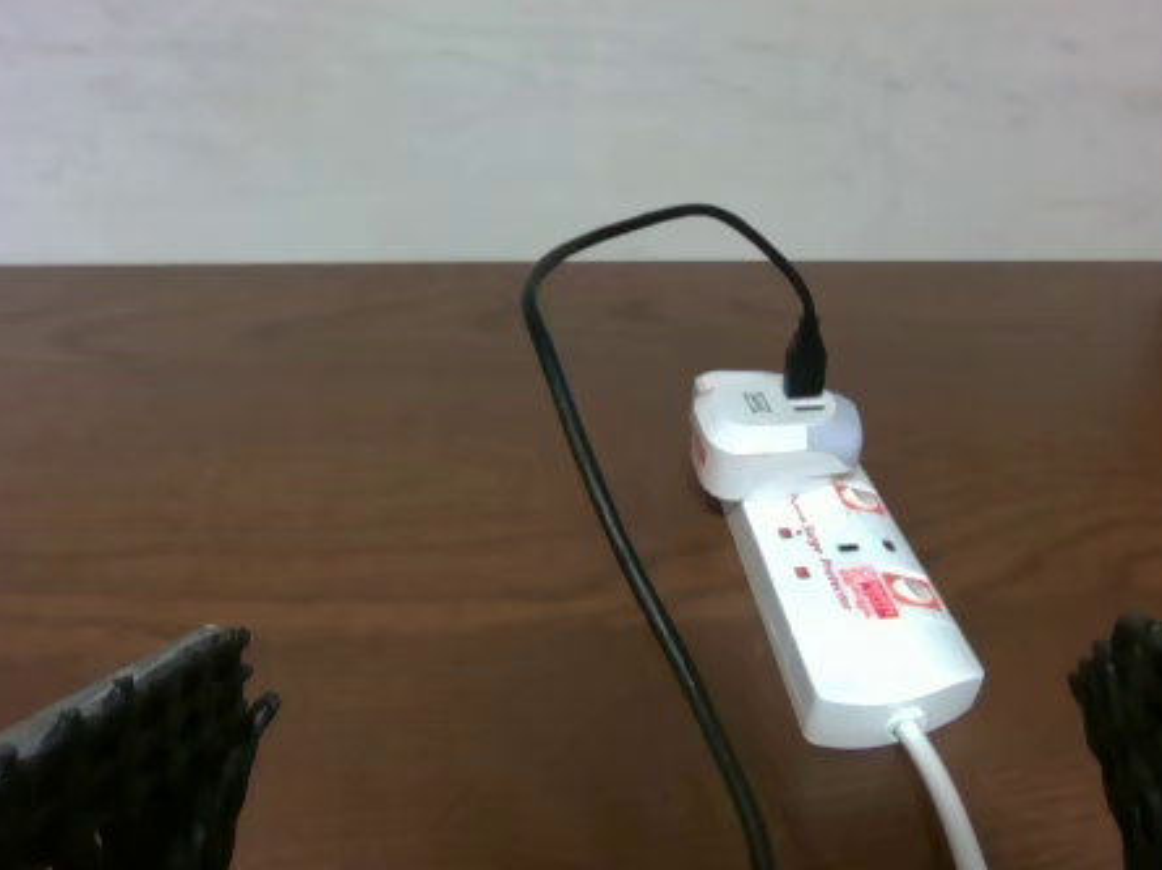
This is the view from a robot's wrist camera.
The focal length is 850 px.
1. teleop here, will the white adapter fit between the pads at 19 mm open?
(1) Yes
(2) No
(2)
2. Please tell me how long the white adapter is.
(1) 40 mm
(2) 69 mm
(2)
3. What distance separates the socket from the camera?
(1) 304 mm
(2) 1869 mm
(3) 1020 mm
(4) 557 mm
(1)
